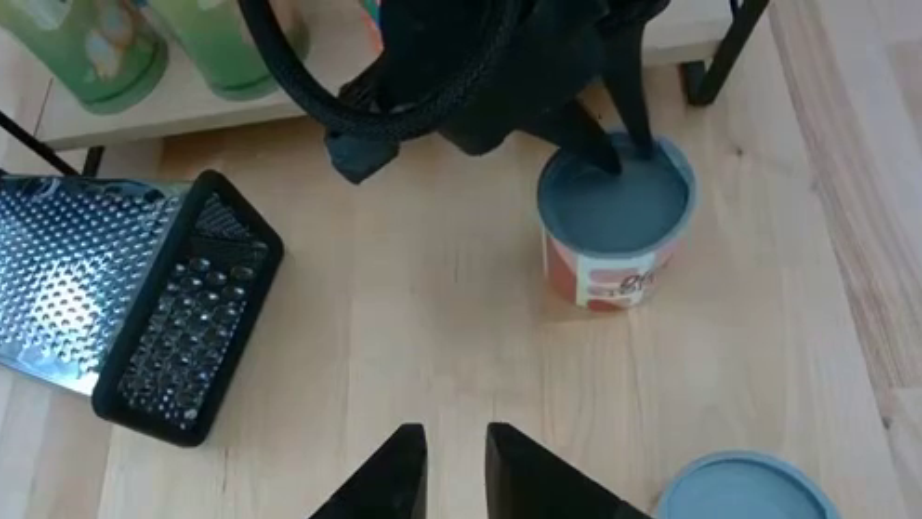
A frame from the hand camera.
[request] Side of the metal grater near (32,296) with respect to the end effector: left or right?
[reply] Left.
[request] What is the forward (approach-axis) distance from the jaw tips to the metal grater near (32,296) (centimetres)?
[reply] Approx. 19.5 cm.
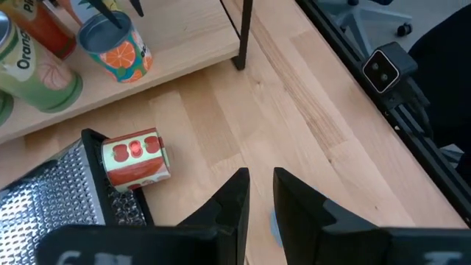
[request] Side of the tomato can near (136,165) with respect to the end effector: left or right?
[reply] Left.
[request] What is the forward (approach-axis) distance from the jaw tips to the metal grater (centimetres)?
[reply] Approx. 10.2 cm.
